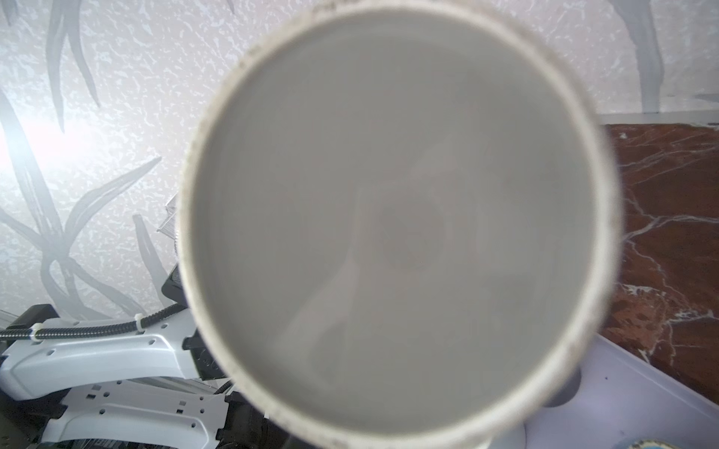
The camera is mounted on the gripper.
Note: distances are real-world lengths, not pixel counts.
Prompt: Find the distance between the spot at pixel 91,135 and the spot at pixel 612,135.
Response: 903 mm

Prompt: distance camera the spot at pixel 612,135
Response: 382 mm

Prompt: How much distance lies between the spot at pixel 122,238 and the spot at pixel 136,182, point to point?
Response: 126 mm

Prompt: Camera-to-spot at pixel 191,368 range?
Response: 270 mm

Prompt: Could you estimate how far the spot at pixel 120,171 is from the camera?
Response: 521 mm

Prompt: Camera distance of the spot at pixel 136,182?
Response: 535 mm

